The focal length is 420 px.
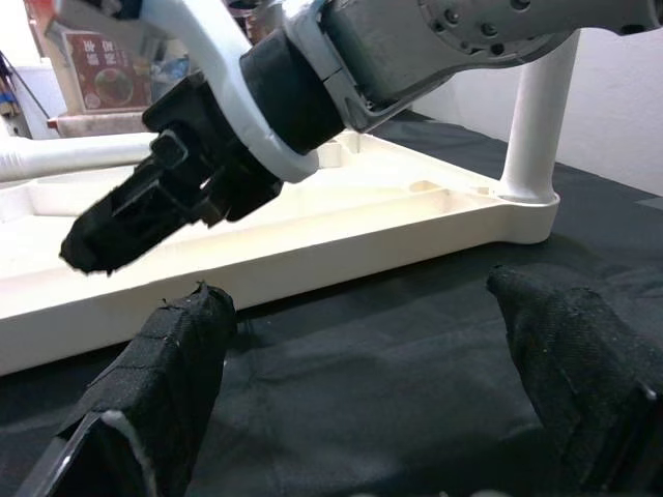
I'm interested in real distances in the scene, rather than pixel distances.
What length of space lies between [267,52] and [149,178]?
62mm

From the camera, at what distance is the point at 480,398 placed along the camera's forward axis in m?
0.198

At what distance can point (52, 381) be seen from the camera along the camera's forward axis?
0.213 metres

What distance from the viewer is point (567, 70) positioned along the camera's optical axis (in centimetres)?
31.5

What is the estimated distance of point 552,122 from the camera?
1.080ft

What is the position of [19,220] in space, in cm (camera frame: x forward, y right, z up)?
(39.1, -29.6, 2.6)

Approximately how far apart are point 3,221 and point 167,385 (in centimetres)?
42.2

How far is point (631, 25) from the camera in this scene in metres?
0.115

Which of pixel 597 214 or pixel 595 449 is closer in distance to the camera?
pixel 595 449

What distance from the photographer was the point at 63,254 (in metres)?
0.166

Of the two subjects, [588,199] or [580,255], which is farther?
[588,199]

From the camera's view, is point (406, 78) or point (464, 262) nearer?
point (406, 78)

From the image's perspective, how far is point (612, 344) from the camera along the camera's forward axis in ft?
0.224

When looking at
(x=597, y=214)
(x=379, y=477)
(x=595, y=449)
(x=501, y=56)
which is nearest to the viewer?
(x=595, y=449)

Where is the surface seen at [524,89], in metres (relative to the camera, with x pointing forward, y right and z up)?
(0.330, 0.150, 0.125)

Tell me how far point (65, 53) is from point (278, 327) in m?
1.103

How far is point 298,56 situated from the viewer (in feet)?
0.480

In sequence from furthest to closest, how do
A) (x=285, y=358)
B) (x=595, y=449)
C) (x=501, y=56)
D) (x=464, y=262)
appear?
(x=464, y=262), (x=285, y=358), (x=501, y=56), (x=595, y=449)

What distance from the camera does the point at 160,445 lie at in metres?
0.067

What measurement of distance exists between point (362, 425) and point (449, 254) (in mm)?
180

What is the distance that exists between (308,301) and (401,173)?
0.272m

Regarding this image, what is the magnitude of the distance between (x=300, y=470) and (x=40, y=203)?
0.385 metres

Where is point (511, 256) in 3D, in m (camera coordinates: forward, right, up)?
(0.329, 0.138, -0.006)
